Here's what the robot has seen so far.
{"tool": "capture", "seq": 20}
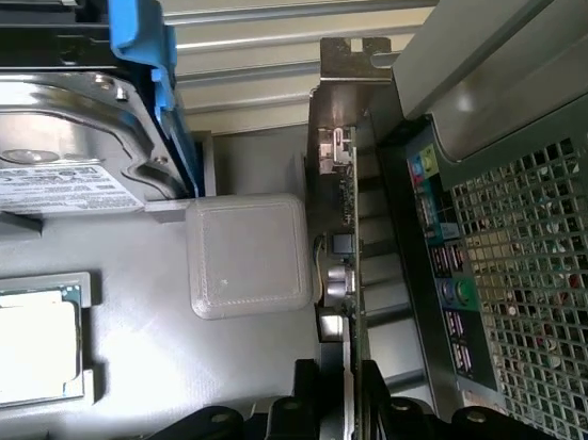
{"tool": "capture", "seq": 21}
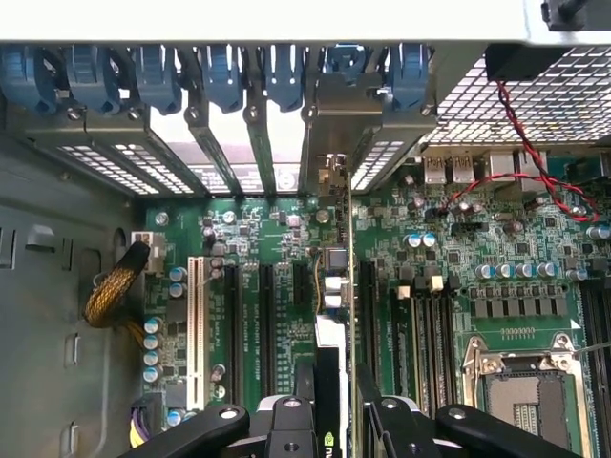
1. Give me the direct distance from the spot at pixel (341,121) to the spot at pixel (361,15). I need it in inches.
Roughly 1.7 inches
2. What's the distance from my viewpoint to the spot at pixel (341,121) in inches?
Roughly 5.2 inches
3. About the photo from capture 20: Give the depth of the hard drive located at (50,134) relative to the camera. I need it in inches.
Roughly 4.3 inches
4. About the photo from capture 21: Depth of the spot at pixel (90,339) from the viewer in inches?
Roughly 7.2 inches
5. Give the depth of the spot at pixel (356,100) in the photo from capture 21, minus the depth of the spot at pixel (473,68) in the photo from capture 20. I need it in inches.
-0.9 inches
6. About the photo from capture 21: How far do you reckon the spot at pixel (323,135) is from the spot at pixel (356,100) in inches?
Roughly 0.7 inches
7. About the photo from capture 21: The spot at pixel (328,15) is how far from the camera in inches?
Roughly 3.7 inches
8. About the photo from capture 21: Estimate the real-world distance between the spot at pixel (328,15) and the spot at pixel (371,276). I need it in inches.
Roughly 6.5 inches
